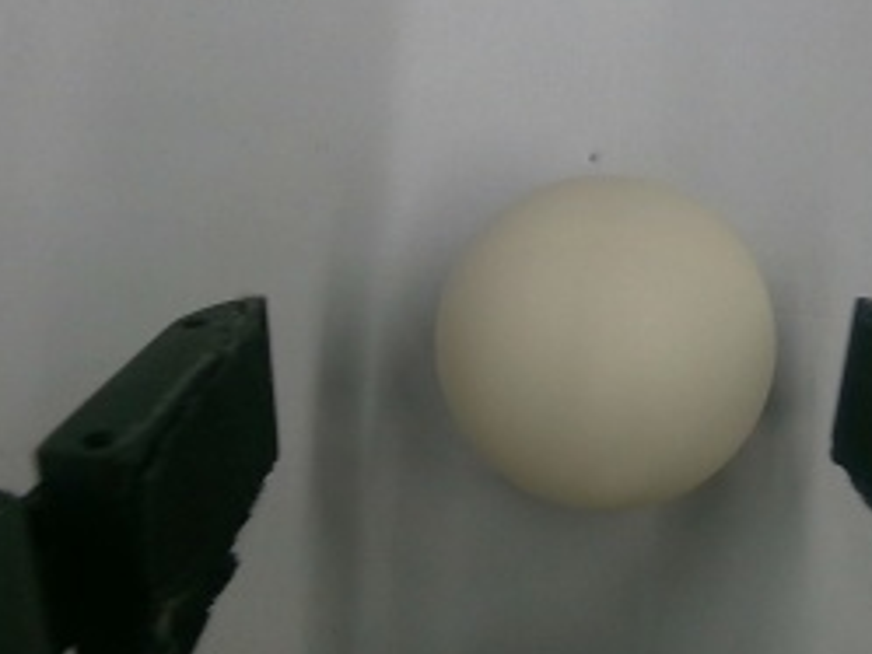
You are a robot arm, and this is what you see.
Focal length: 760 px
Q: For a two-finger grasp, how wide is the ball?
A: about 3.9 centimetres
